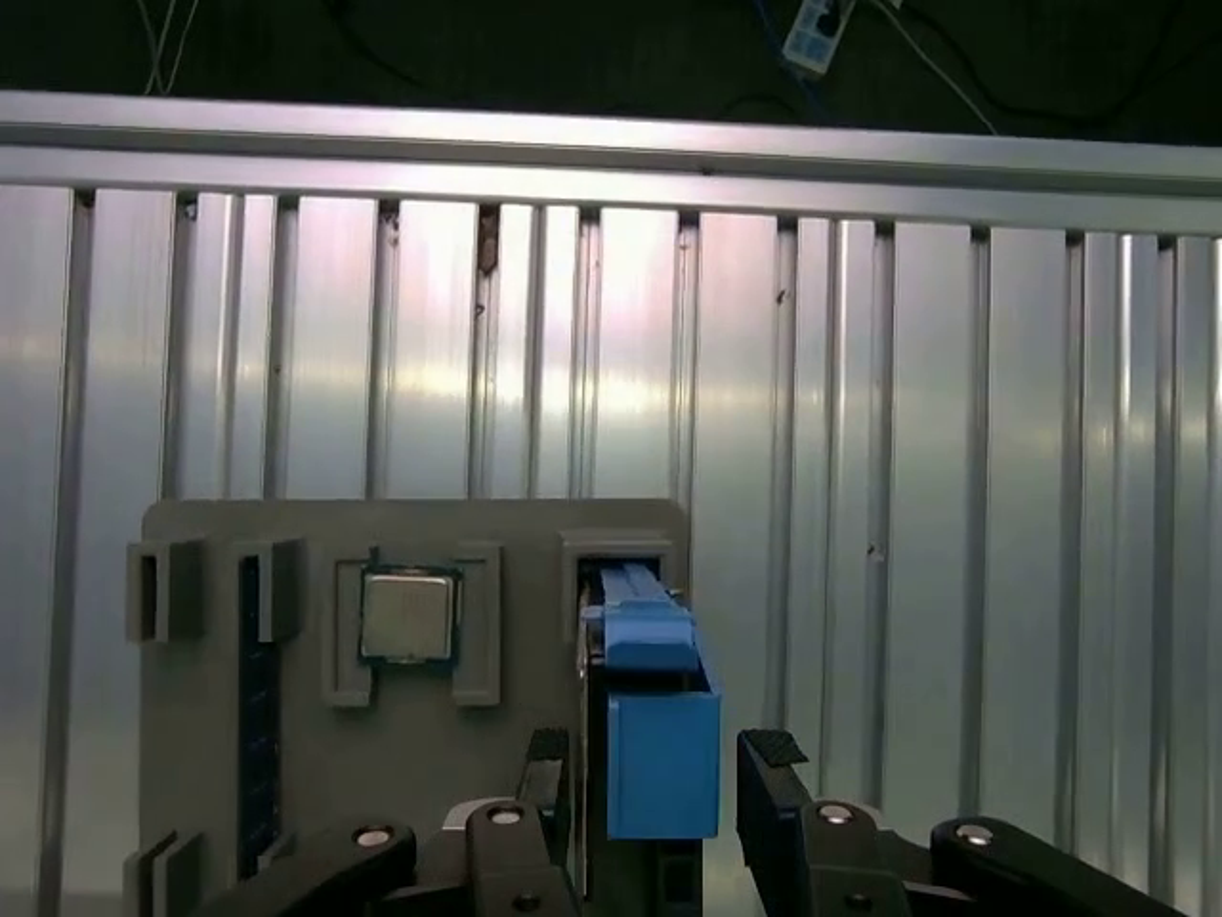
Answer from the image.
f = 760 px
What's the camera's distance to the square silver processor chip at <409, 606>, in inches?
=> 11 in
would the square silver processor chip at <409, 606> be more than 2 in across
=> No
